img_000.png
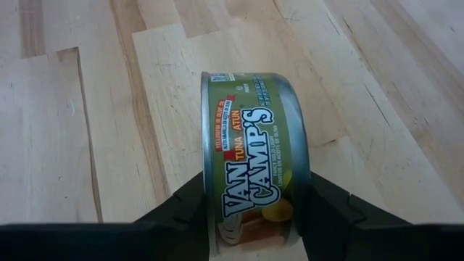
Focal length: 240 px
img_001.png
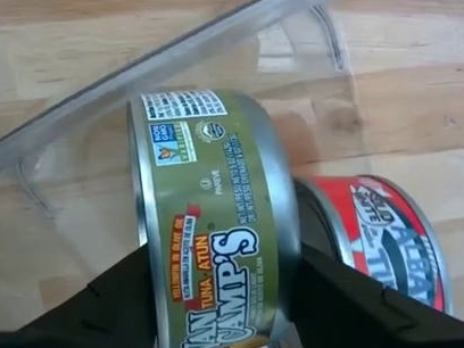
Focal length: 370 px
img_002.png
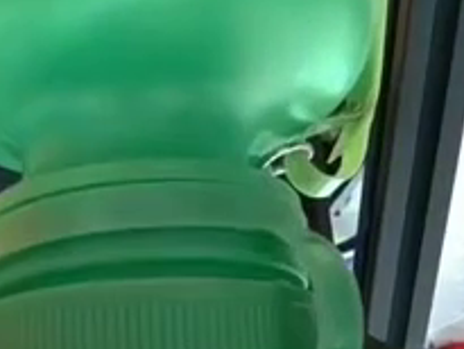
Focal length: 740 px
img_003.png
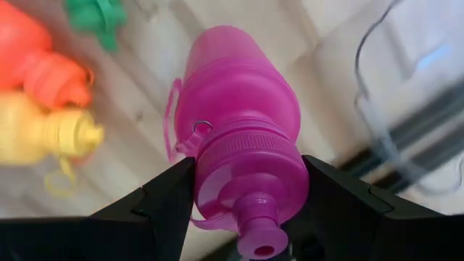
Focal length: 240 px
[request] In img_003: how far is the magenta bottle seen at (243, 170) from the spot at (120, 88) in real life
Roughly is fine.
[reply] My estimate is 23 cm.
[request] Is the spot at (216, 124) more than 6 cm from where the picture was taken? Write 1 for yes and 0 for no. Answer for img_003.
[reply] 1
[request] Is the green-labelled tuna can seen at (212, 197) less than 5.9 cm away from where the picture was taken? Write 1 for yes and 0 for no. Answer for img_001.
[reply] 0
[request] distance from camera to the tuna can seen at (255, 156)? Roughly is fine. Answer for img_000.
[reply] Its depth is about 8 cm.
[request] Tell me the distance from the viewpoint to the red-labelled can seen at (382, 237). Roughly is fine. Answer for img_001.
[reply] It's about 11 cm away.
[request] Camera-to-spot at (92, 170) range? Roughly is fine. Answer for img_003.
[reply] I'd say 29 cm.
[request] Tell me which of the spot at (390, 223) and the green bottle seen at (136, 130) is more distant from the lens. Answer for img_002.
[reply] The spot at (390, 223) is farther.
